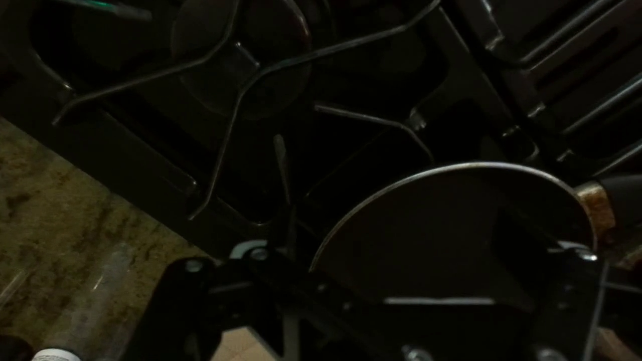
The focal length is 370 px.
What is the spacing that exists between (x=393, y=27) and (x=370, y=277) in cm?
18.6

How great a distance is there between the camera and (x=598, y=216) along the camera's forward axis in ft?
0.783

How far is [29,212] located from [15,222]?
0.064 feet

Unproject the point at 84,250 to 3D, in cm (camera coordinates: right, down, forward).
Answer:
(-23.1, 6.6, 35.4)

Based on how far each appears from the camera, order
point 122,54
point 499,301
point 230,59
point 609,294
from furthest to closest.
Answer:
point 499,301
point 122,54
point 230,59
point 609,294

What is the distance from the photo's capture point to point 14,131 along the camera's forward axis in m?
0.287

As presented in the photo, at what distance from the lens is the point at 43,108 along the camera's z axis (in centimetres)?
27.3

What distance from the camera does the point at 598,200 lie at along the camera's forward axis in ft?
0.767

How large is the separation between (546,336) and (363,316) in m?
0.037

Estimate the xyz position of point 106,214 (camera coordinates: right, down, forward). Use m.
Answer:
(-0.197, 0.029, 0.334)

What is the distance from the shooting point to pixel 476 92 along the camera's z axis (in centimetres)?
25.9

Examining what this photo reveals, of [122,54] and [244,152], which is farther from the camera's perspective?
[244,152]

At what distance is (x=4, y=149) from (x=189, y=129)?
14.5cm

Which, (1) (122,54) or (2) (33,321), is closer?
(1) (122,54)

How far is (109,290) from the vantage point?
385 mm

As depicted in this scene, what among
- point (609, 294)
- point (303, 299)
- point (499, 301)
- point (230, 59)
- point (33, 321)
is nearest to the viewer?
point (303, 299)

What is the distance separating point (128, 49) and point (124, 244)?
18.7 cm

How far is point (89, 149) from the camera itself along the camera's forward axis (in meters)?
0.292

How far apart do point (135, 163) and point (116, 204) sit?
0.199 ft

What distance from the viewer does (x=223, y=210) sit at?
0.986 ft

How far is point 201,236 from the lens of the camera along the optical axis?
342 mm

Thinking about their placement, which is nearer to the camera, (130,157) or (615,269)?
(615,269)

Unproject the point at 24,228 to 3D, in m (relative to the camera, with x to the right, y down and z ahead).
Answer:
(-0.273, 0.043, 0.337)
